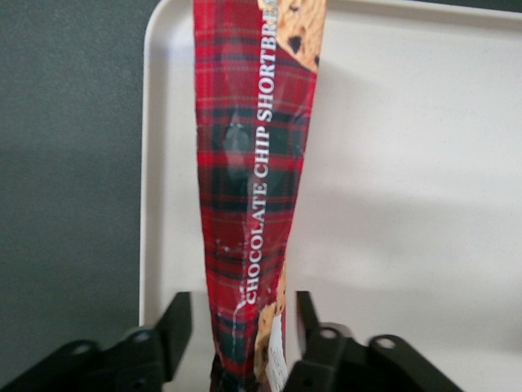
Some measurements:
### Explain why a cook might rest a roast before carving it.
Resting helps the meat keep more of its juices when it is cut.

### Report the horizontal and vertical correction that brings the gripper in line with the box near (253, 163). [m] Round it. Number only. Count left and down as positive.
(-0.01, -0.07)

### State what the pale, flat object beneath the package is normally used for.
Holding or carrying items

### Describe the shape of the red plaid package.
It is long and narrow, tapering toward the bottom of the photo.

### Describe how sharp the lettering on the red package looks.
Readable but slightly soft

